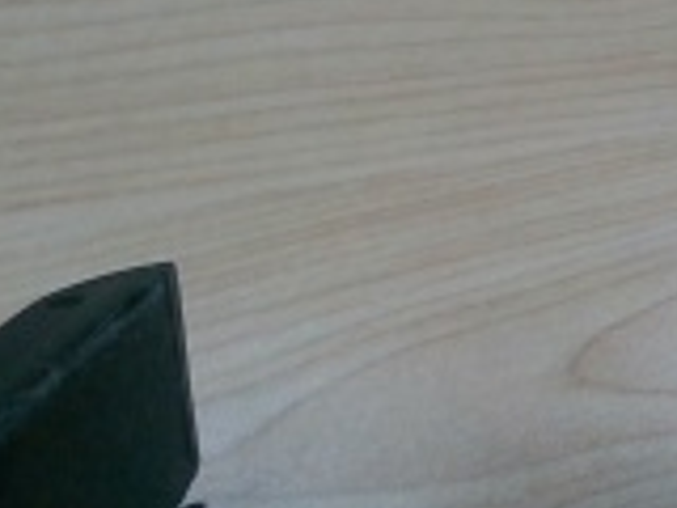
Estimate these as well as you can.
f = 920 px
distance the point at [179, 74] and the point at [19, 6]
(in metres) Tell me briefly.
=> Estimated: 0.037 metres.
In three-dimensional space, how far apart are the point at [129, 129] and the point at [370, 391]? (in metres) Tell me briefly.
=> 0.069 metres or so.
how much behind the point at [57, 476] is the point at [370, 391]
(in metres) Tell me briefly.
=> Around 0.061 metres, I think.
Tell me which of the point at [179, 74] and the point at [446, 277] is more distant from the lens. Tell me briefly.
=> It's the point at [179, 74].
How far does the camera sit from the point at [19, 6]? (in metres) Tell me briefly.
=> Roughly 0.196 metres.
